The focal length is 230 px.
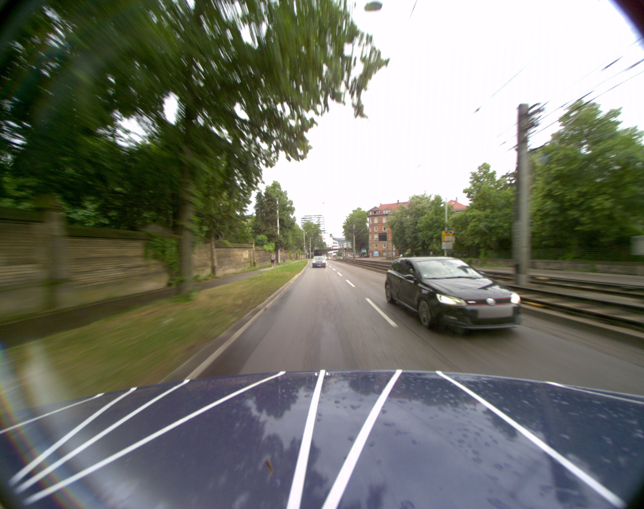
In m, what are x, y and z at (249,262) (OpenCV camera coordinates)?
(-7.33, 0.50, 22.43)

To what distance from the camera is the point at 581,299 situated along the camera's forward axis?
7.13 m

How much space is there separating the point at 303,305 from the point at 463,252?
4081 centimetres

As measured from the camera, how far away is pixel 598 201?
1587cm

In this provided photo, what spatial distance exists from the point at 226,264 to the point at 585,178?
1129 inches

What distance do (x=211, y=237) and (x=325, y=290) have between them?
29.2 feet

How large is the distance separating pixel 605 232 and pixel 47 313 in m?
30.2

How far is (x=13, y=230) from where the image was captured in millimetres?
5482

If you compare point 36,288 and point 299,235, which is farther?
point 299,235

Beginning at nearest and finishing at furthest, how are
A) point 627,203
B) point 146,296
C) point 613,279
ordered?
point 146,296 < point 613,279 < point 627,203

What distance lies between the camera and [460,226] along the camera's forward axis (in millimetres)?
30450

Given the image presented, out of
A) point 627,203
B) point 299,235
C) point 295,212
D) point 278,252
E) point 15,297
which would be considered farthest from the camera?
point 299,235

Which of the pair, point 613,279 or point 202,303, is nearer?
point 202,303

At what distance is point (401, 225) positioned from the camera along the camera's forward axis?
2127 inches

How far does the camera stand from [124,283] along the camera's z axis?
8473mm

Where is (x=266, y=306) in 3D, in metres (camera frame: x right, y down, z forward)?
(-1.78, 1.56, 7.09)

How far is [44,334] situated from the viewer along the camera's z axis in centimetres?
487

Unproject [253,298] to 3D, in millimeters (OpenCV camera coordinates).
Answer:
(-2447, 1442, 7969)

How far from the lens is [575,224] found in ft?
61.3

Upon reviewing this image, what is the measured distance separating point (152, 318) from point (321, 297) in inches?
212

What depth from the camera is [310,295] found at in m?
9.39

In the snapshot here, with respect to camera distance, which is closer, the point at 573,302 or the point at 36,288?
the point at 36,288

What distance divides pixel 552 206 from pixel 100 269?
90.9ft
